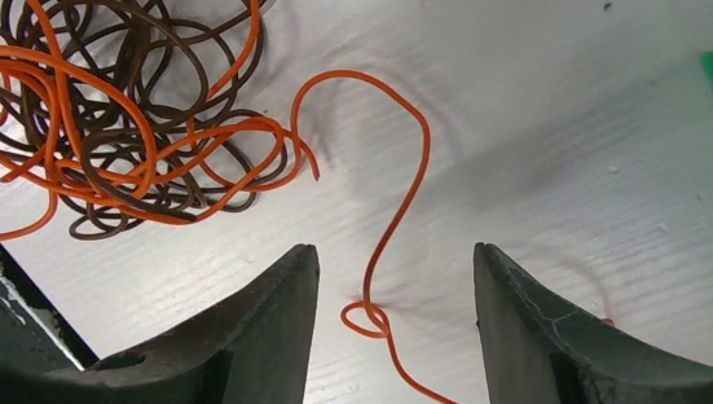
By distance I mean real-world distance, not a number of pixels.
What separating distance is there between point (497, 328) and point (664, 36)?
80mm

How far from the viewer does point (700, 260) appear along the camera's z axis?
0.148 m

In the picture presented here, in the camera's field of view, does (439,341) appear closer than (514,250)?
No

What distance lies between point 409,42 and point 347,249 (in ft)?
0.223

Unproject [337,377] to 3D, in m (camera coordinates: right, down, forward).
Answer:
(-0.007, 0.063, 0.204)

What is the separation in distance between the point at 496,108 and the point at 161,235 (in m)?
0.122

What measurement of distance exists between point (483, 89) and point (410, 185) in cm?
3.5

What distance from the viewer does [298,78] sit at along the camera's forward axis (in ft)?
0.518

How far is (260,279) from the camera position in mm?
117

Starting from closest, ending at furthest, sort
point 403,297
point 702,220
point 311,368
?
1. point 702,220
2. point 403,297
3. point 311,368

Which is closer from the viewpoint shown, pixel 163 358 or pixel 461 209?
pixel 163 358

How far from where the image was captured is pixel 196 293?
0.205 m

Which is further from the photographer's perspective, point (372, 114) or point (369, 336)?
point (369, 336)

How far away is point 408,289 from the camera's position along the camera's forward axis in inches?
7.03

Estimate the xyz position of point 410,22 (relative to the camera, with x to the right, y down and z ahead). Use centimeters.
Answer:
(1.4, -4.6, 14.2)

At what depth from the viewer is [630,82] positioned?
13.3cm

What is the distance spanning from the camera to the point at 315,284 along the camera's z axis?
144mm

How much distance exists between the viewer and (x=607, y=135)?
0.461 ft

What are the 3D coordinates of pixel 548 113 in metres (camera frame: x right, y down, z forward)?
(0.050, -0.023, 0.143)

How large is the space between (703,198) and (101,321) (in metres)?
0.213

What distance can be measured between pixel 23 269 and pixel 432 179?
6.61 inches

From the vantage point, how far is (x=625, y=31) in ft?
0.423

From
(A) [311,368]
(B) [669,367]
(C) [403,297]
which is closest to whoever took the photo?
(B) [669,367]
